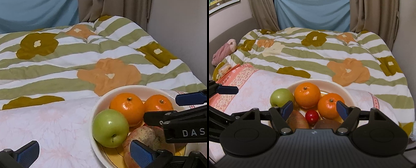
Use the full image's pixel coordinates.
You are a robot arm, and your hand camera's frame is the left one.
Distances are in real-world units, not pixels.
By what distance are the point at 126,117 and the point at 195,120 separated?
0.137m

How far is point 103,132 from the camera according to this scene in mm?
197

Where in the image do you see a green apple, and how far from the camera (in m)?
(110, 128), 0.198 m

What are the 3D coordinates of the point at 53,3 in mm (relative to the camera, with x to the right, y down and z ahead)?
(-414, -731, 1197)

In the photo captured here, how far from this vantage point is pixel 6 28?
1152 mm

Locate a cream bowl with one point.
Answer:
(99, 106)

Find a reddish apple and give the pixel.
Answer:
(145, 139)

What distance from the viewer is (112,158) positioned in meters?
0.213

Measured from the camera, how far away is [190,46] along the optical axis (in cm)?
94.2

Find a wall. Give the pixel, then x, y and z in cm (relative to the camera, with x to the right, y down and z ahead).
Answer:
(202, 25), at (62.7, -39.2, 79.0)

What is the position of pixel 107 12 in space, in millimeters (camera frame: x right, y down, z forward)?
(40, -558, 1112)

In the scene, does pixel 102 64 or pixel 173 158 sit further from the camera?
pixel 102 64

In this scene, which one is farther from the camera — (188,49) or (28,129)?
(188,49)

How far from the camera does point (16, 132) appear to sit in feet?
0.795

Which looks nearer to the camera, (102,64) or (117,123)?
(117,123)

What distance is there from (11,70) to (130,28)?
0.775 m

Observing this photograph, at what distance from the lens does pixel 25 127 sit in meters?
0.253

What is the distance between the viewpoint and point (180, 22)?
0.973 metres

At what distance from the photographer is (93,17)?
1.160 meters

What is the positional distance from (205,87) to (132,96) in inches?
22.76

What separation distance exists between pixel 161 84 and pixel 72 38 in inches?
20.38
